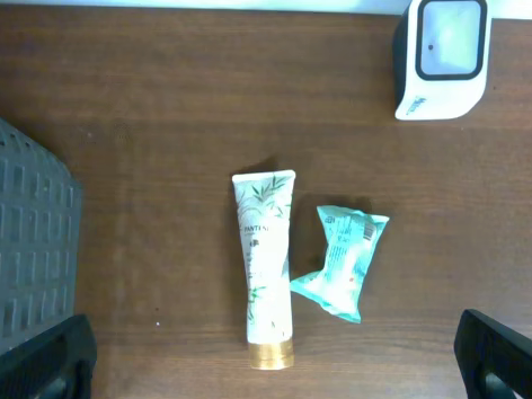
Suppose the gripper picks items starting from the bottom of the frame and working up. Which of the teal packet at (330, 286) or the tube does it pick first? the teal packet
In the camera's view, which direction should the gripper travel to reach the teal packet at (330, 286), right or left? right
